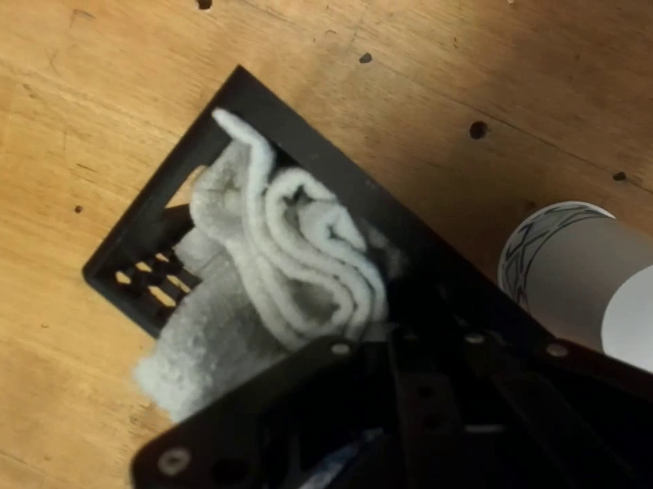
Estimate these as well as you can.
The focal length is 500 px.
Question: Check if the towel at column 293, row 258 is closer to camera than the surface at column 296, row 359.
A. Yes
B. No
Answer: B

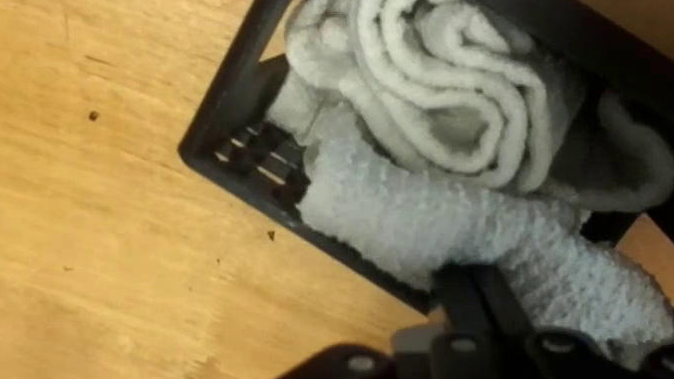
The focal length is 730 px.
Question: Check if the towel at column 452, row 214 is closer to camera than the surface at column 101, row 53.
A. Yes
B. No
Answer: A

